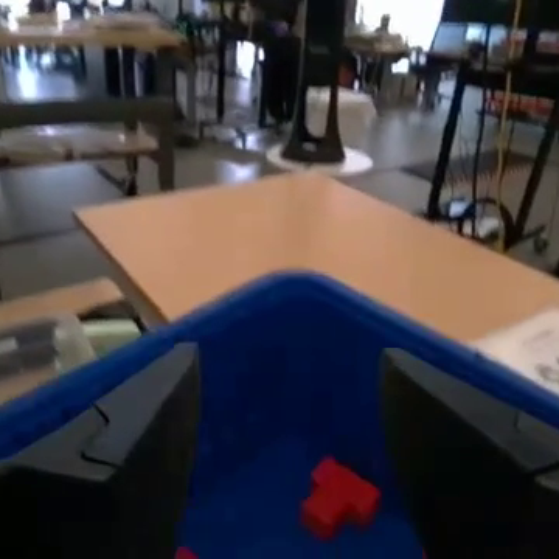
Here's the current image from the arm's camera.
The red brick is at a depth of 18 in.
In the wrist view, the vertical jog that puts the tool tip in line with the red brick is 12 in down.
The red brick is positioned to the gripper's right.
